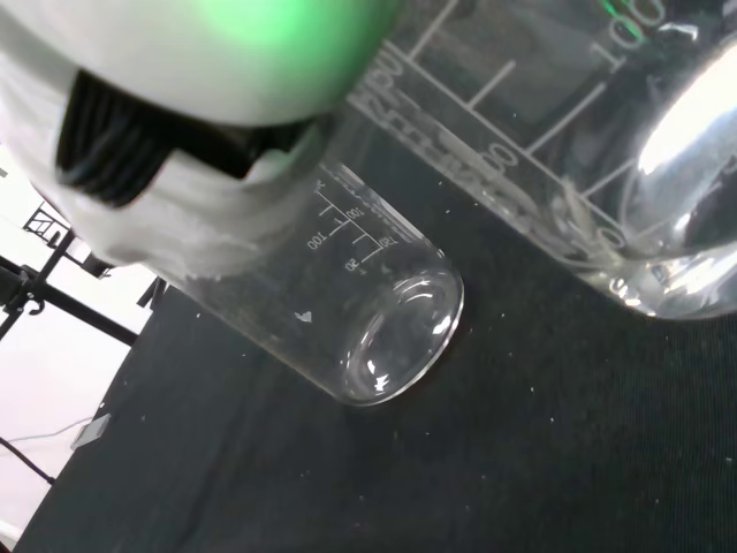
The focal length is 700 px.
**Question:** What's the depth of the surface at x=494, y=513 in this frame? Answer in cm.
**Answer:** 16.7

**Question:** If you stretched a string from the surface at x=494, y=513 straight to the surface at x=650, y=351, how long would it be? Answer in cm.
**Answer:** 5.2

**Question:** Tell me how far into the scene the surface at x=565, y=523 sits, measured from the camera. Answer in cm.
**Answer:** 15.1

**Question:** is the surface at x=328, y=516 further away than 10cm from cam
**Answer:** Yes.

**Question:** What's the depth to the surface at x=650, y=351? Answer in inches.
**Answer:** 6.4

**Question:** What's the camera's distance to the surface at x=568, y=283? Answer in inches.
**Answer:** 7.8

